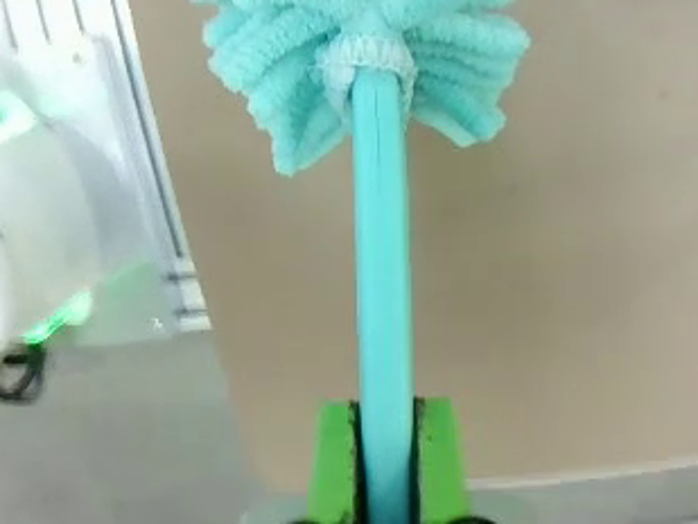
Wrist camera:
Straight-line distance, the surface at column 175, row 416 to the surface at column 486, row 477? A rough figure will do.
~1.0 metres.
Pick the farther one: the surface at column 68, row 457 or the surface at column 425, row 287.
The surface at column 68, row 457.
Is it the surface at column 486, row 477 or the surface at column 175, row 416 that's closer to the camera?
The surface at column 486, row 477.
Let me know the depth of the surface at column 84, row 416. A rough figure will do.
~1.5 metres.
Estimate the camera's range to the surface at column 152, row 409. A rough figure will do.
~1.5 metres.
Please give distance of the surface at column 181, row 425 from the surface at column 425, row 287. A rough figure will do.
~1.1 metres.
Give the depth of the surface at column 181, row 425 relative to the camera. A rough figure will do.
~1.5 metres.
